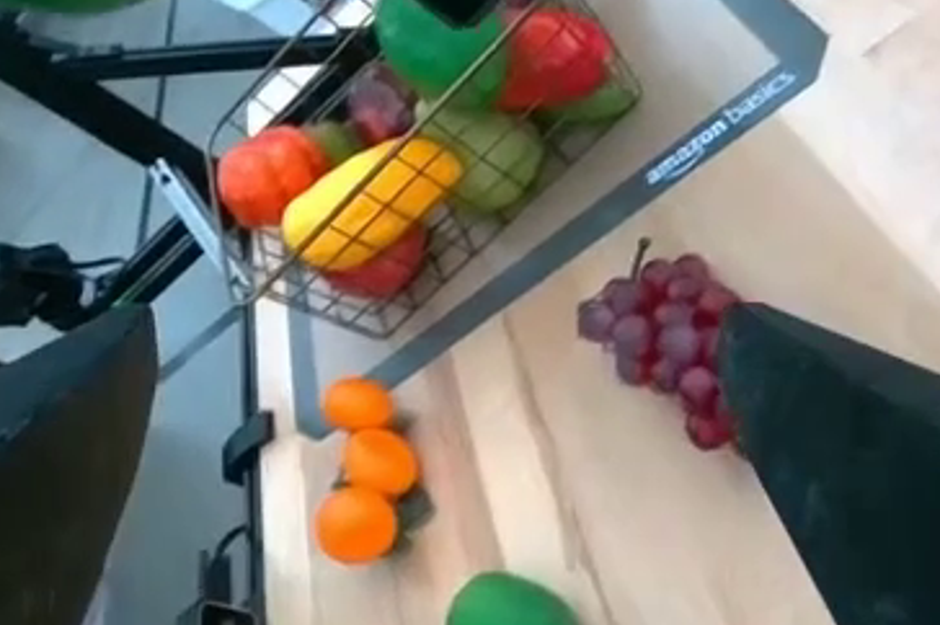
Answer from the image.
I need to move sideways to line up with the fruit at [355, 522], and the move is 0.4 in left.
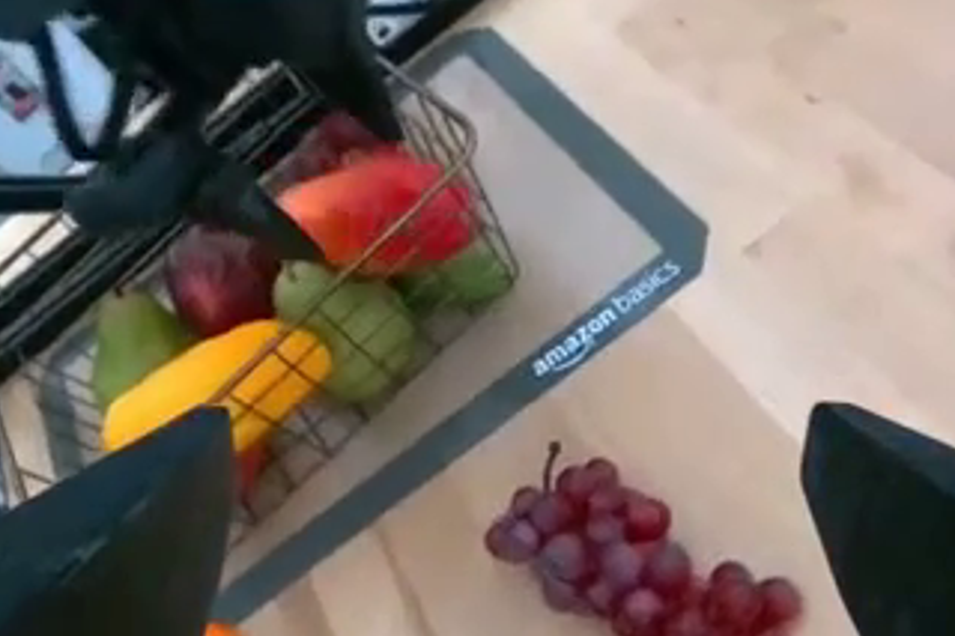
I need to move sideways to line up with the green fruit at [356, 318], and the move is 1.8 in left.
